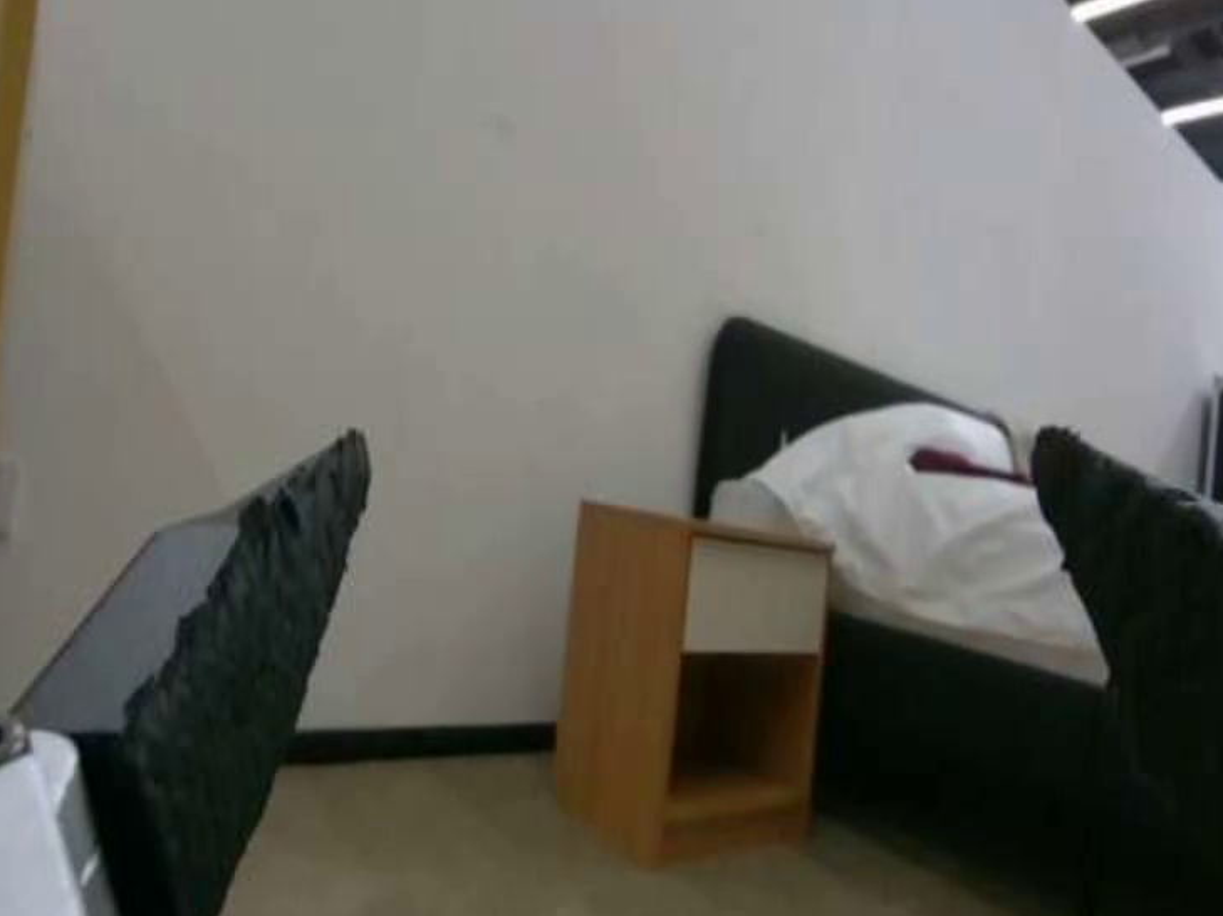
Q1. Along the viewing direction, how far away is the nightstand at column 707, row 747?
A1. 1.669 meters

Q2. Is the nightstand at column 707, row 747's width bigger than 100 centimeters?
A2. no

